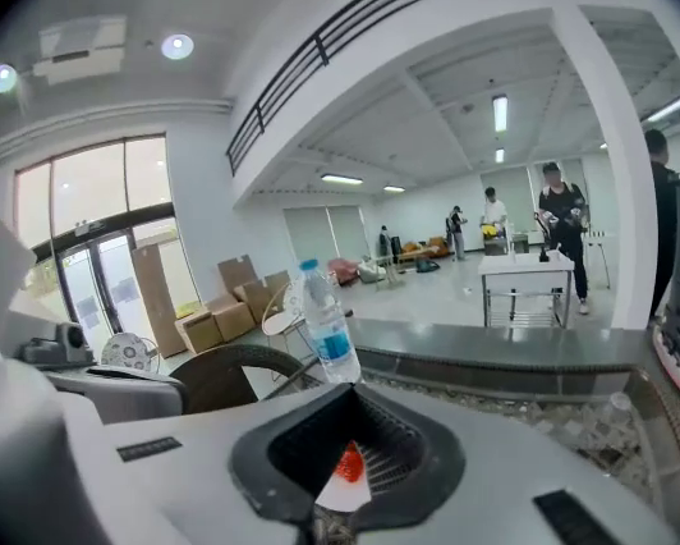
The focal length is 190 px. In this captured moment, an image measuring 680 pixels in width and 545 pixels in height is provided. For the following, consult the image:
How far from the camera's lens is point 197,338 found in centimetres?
221.1

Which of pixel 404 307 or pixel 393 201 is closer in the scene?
pixel 404 307

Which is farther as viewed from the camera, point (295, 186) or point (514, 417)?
point (295, 186)

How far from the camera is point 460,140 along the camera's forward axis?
2.932 metres

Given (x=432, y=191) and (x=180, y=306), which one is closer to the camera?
(x=180, y=306)

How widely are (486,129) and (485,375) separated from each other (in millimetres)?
4263

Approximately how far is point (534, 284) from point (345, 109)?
2.590 metres

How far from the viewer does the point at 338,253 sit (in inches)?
209.04

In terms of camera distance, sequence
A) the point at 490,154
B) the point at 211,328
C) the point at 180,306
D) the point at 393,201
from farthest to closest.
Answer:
1. the point at 393,201
2. the point at 490,154
3. the point at 180,306
4. the point at 211,328

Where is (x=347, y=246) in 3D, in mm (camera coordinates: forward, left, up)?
(5490, -195, 749)

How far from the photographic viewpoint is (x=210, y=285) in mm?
3082

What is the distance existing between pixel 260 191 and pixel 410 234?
14.150ft

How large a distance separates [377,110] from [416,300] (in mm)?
2722

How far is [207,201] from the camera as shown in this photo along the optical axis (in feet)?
10.196

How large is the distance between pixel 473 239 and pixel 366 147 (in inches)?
154.56

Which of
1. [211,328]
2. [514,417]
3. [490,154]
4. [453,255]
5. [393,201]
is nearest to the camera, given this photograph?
[514,417]

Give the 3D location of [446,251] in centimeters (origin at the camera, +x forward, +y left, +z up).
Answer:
(502.8, -302.7, 63.6)

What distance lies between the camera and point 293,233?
4.454 metres

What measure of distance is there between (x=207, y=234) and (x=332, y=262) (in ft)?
9.685

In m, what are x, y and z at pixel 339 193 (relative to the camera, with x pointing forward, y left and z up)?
(5.295, 0.038, 2.226)

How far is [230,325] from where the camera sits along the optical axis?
249.1 cm

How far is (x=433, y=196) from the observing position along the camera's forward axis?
506.2 cm

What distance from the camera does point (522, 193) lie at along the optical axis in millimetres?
3792
